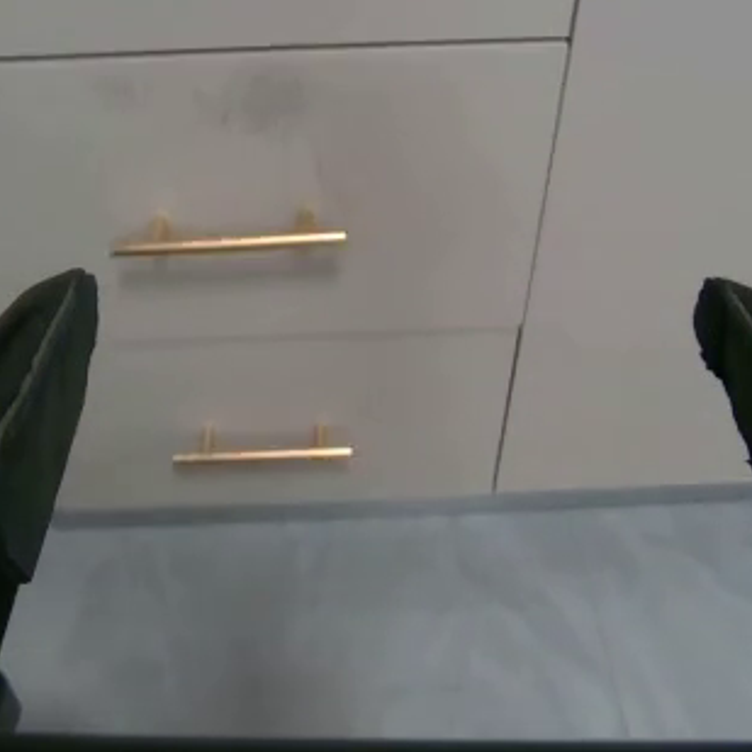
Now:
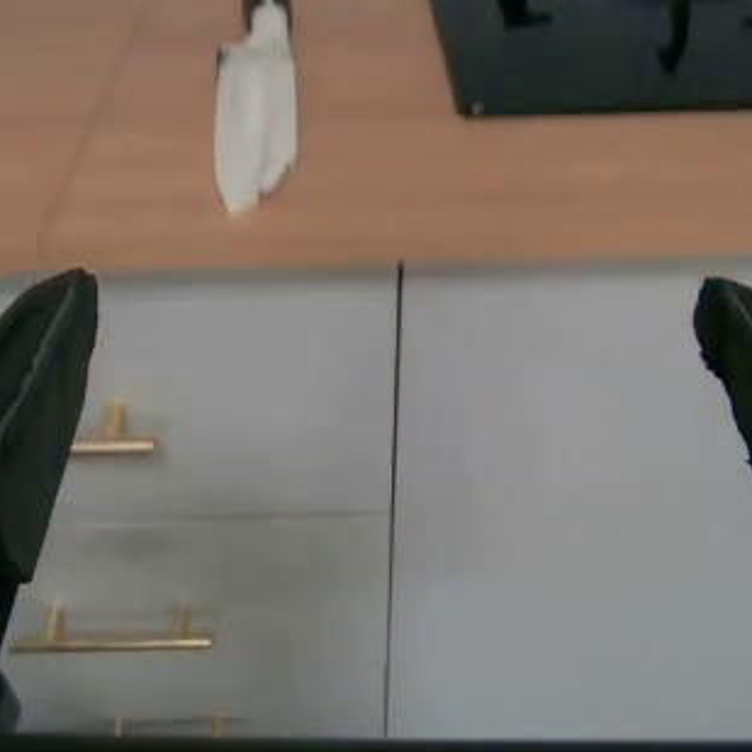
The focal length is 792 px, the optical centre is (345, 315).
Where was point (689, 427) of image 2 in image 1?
out of view
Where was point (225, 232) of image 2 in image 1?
out of view
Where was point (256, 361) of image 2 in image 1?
out of view
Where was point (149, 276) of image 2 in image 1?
out of view
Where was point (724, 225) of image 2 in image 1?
out of view
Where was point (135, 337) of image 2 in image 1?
out of view
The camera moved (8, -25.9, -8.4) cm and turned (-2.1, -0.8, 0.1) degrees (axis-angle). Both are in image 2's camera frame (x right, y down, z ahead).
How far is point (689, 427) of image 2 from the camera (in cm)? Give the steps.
Match in image 1: out of view, so can't triangulate
Estimated depth ≈ 45.9 cm
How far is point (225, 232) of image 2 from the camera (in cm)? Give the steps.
Match in image 1: out of view, so can't triangulate
Estimated depth ≈ 35.4 cm
